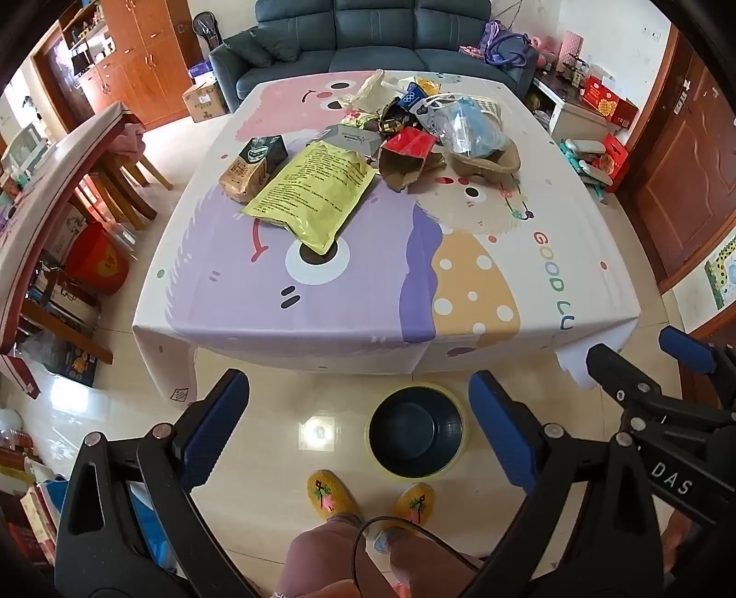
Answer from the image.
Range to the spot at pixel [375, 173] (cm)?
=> 32.4 cm
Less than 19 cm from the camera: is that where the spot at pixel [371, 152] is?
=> no
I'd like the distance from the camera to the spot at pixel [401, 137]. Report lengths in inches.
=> 12.0 in
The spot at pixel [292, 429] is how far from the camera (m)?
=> 0.798 m
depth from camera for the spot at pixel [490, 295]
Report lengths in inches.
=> 10.1 in
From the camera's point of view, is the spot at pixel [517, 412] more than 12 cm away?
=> no
